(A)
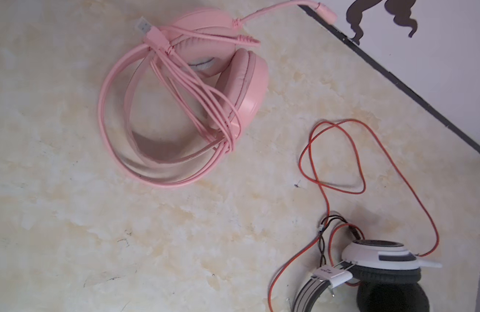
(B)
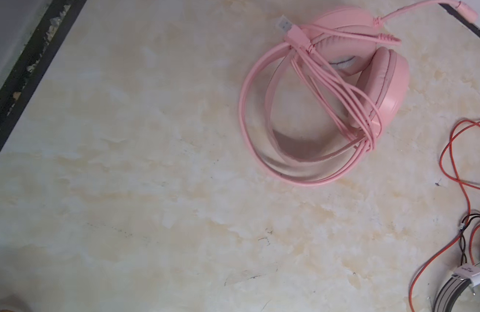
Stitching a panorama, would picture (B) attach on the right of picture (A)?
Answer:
no
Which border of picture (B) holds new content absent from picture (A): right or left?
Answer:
left
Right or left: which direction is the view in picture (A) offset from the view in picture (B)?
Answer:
right
